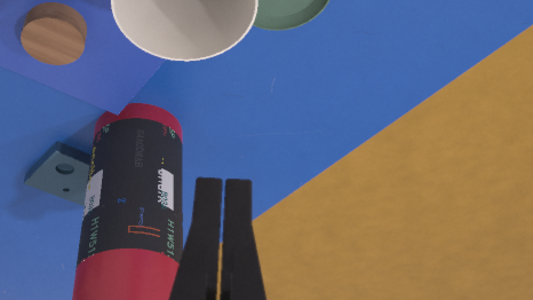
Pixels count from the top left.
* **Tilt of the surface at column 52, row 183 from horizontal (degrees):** 0
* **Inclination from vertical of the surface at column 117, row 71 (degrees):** 90
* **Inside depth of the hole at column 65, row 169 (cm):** 0.4
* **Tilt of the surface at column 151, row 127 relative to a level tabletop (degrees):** 90
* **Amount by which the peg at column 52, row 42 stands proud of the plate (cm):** 1.5
